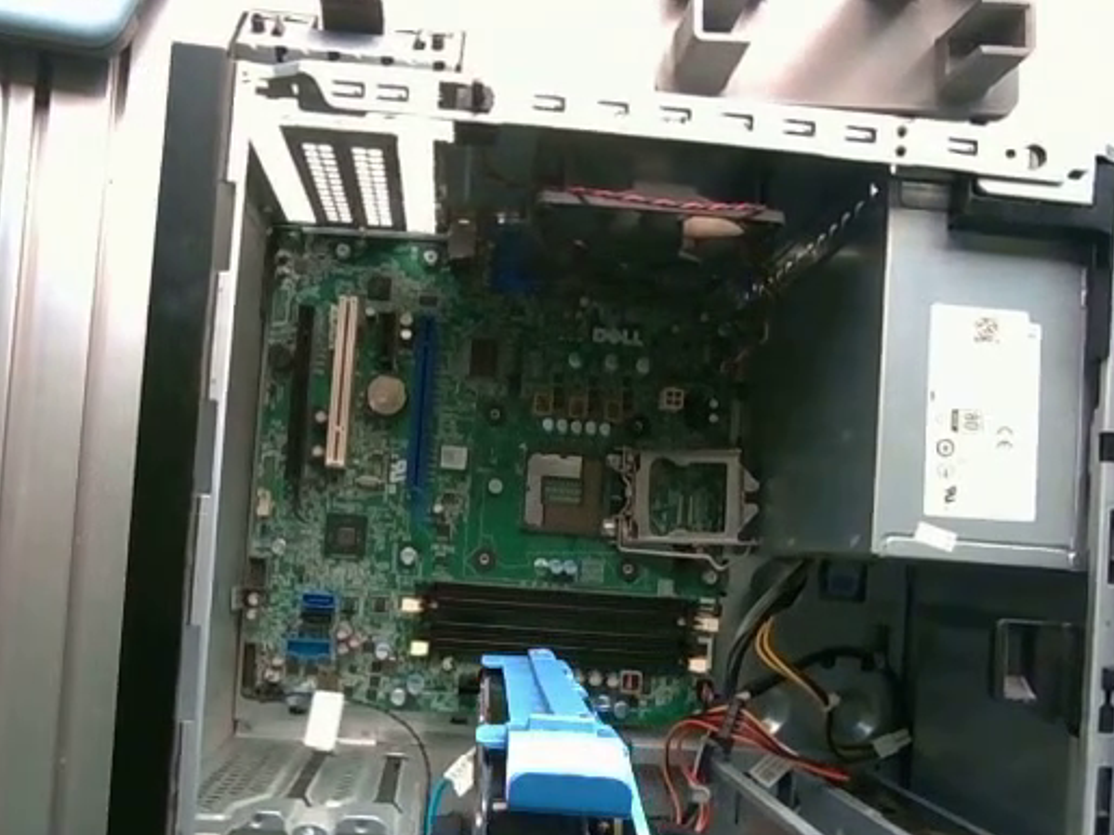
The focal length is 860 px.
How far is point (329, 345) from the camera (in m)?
0.437
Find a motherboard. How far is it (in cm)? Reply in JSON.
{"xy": [453, 472], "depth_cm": 44.1}
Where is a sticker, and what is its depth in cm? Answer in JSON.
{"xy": [985, 416], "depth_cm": 31.2}
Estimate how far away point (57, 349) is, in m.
0.450
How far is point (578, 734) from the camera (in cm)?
13.8
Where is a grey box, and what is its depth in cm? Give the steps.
Location: (903, 383)
Opposite edges: (911, 557), (931, 186)
Span in the image = √((931 - 911)² + (557 - 186)²) = 372 px
True span ≈ 13.7 cm
Depth = focal length · true span / span in the image = 860 · 13.7 / 372 = 31.7 cm
